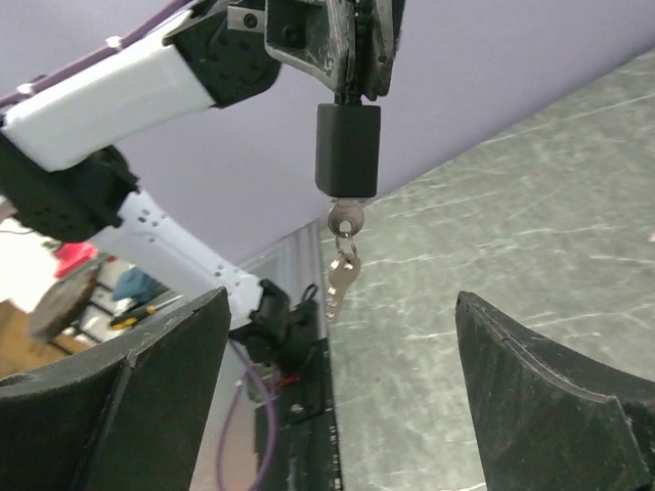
distance camera to the spot at pixel (492, 64): 27.0 inches
camera depth of the spot at pixel (537, 92): 28.3 inches
more distant: the spot at pixel (598, 97) or the spot at pixel (299, 226): the spot at pixel (299, 226)
camera depth of the spot at pixel (72, 423): 2.8 inches
sensor-to-spot at pixel (439, 282) distance: 24.1 inches
estimated depth of the spot at pixel (149, 301): 40.7 inches
